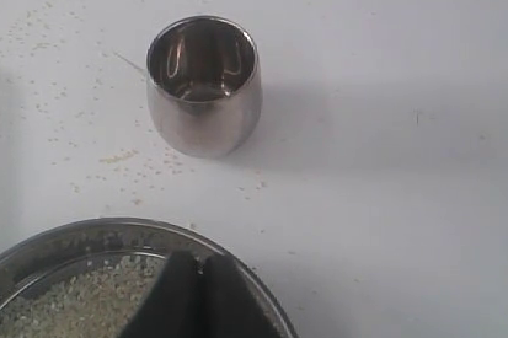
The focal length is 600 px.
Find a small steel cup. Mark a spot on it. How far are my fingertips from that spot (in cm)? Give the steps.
Where the fingertips would meet: at (199, 303), depth ≈ 12.0 cm
Small steel cup: at (202, 59), depth ≈ 40.6 cm
Ahead = object depth − fingertip depth = 40.6 − 12.0 = 28.6 cm
Right of the fingertips ≈ 0.0 cm
Down from the fingertips ≈ -8.7 cm
Distance = √(ahead² + right² + down²) = √(28.6² + 0.0² + (-8.7)²) = 29.9 cm
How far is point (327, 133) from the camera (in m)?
0.420
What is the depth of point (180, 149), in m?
0.404
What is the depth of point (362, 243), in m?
0.378
